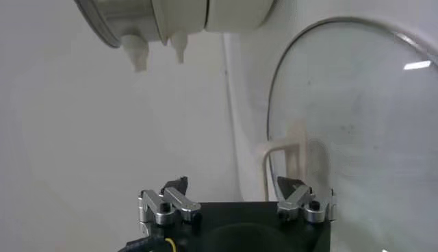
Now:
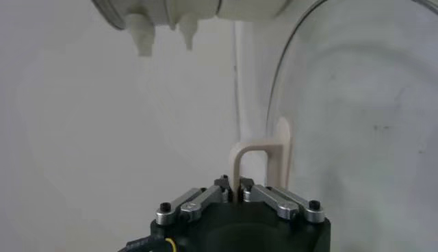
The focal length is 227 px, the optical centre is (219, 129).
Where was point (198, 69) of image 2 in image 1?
[191, 76]
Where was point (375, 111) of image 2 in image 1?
[345, 112]
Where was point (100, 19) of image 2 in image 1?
[94, 34]
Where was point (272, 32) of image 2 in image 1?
[257, 40]
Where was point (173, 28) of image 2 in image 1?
[165, 43]
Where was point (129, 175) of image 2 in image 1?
[130, 182]
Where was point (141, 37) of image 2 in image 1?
[136, 54]
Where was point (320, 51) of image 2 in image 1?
[299, 60]
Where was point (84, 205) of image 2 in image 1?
[88, 214]
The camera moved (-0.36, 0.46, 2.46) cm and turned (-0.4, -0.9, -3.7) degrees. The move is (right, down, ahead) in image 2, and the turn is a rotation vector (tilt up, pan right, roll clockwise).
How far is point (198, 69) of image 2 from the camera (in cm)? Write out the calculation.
In image 1: (191, 76)
Lens distortion: small
Corrected for the turn = (191, 76) rotated by (0.4, 0.9, 3.7) degrees = (198, 73)
Parallax in y = 73 - 69 = 4 px, too small to triangulate
Estimated depth ~ 59.4 cm
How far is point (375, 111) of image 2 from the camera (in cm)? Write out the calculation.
In image 1: (345, 112)
Lens distortion: small
Corrected for the turn = (345, 112) rotated by (0.4, 0.9, 3.7) degrees = (351, 119)
Parallax in x = 351 - 375 = -24 px
Pixels from centre = 351 - 219 = 132 px
Depth = (focal length * move right - pixels from centre * move ahead) / parallax = (227 * (-0.36) - 132 * 2.46) / (-24) = (-81.72 - 324.72) / (-24) = -406.44 / (-24) = 16.9 cm
